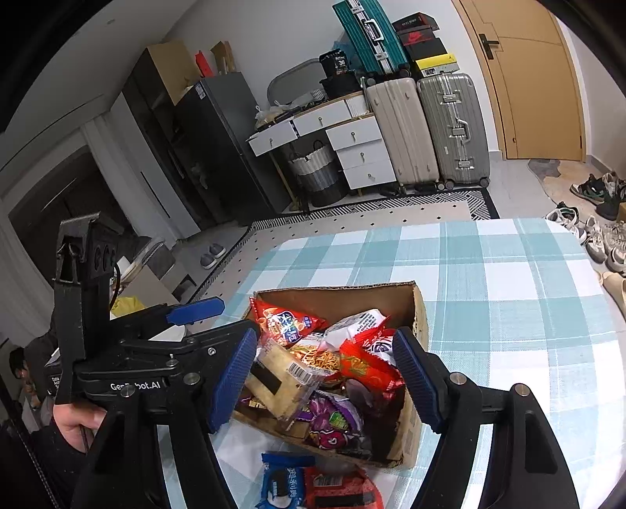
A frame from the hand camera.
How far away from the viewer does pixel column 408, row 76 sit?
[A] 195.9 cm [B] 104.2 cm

B

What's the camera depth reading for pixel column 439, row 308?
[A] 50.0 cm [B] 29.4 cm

B

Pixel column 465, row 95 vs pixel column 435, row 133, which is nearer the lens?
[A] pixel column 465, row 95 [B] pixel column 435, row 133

A

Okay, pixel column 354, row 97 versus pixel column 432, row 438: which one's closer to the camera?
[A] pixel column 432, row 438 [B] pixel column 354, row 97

A

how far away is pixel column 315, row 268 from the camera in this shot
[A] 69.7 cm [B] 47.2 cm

B

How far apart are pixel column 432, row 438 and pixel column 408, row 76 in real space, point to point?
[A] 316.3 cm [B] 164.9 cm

B

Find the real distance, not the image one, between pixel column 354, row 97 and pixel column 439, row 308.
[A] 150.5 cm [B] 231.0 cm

A

